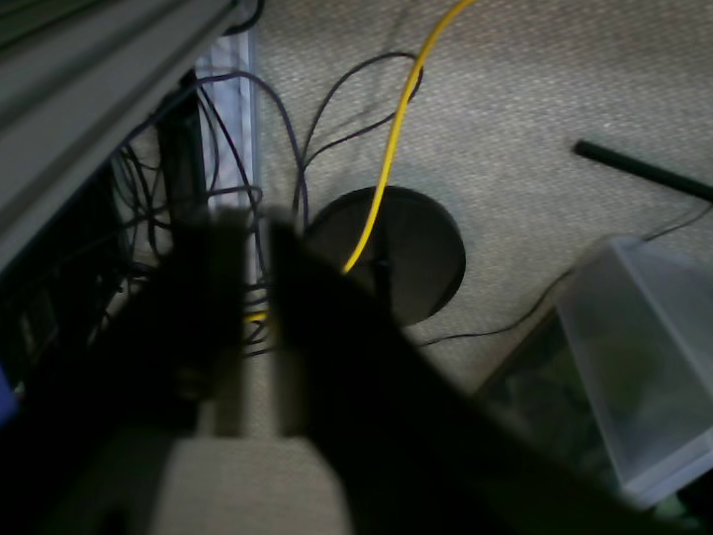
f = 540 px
If I'm looking through this camera, how far away is the point at (712, 283), in millimetres? -> 771
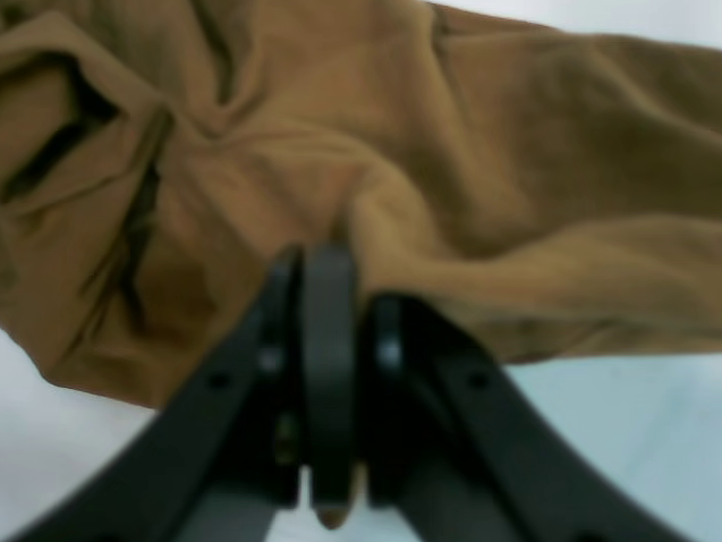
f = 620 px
If I'm looking through this camera, how far away is the point at (560, 488), in millimetres? -> 65
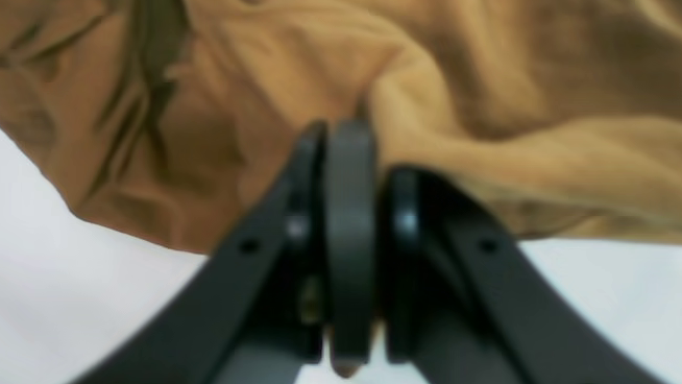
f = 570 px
If I'm looking through this camera, how far away is the point at (518, 338), in millimetres? -> 66
